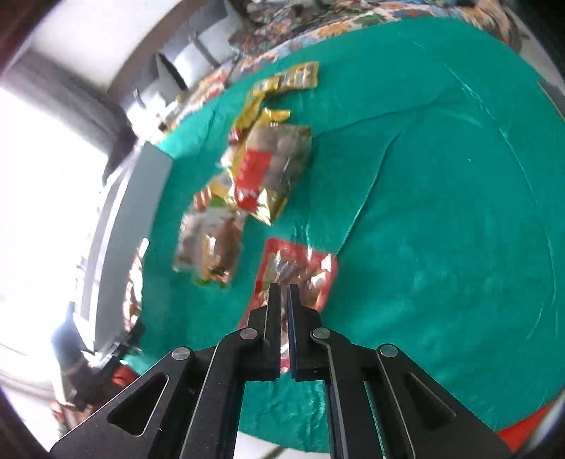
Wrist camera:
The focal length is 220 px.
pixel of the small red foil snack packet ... (311, 275)
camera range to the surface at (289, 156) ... 20.1 cm
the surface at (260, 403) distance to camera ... 16.5 cm
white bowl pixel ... no white bowl in this image
